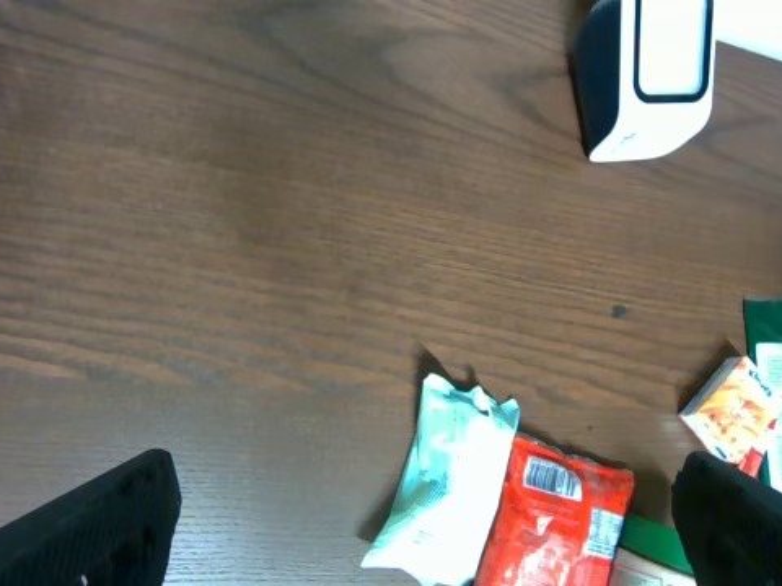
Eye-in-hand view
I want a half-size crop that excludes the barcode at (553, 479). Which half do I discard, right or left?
right
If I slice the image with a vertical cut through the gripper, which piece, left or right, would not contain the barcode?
left
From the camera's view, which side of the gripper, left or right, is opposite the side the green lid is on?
left
